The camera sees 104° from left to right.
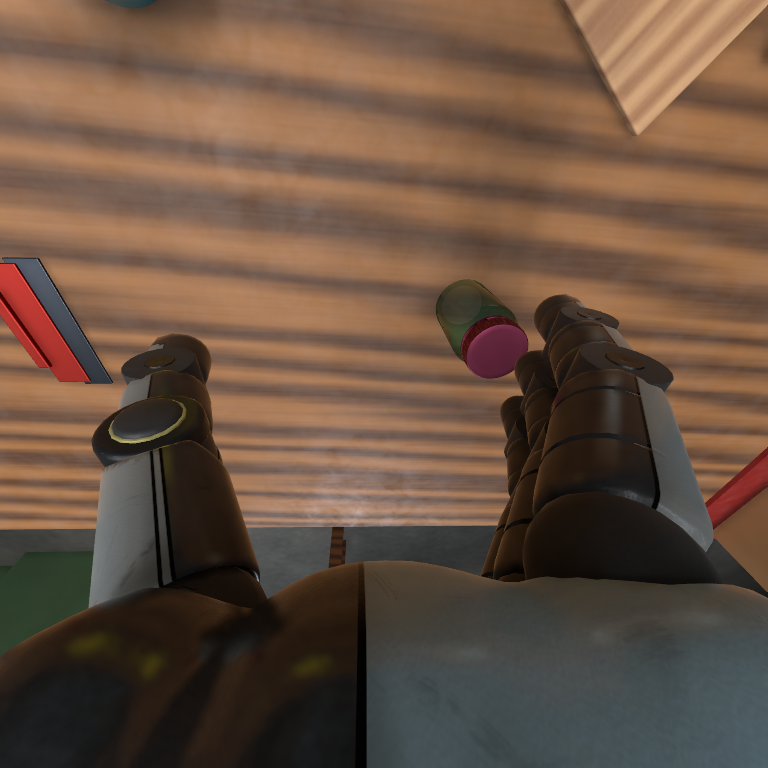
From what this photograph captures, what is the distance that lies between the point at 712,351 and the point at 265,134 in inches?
24.37

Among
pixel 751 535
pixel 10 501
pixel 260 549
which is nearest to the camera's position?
pixel 10 501

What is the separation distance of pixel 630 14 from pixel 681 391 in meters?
0.464

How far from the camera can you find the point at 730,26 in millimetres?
238

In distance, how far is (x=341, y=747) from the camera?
1.9cm

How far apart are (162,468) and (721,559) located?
165.10 inches

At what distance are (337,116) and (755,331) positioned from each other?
591 millimetres

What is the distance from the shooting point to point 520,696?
2.2 centimetres

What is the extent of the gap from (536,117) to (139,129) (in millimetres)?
353

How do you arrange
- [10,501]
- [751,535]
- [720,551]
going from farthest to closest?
[720,551] > [751,535] > [10,501]

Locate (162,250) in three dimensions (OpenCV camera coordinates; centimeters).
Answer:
(-23.5, -14.2, 31.7)

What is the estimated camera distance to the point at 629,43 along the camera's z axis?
24.1cm

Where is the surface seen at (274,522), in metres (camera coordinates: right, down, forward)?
(-0.223, 0.283, 0.609)

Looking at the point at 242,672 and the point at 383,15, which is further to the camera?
the point at 383,15

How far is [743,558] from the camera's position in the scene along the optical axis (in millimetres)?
1157

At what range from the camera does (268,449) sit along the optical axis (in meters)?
0.491

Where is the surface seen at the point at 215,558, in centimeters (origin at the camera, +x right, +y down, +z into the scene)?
(-3.5, 3.6, 6.2)

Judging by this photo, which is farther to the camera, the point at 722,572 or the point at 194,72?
the point at 722,572

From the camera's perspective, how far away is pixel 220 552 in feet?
0.210

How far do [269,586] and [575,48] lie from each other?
124.62 inches

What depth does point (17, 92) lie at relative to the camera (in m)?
0.245

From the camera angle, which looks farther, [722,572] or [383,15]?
[722,572]

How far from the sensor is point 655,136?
28.2 cm
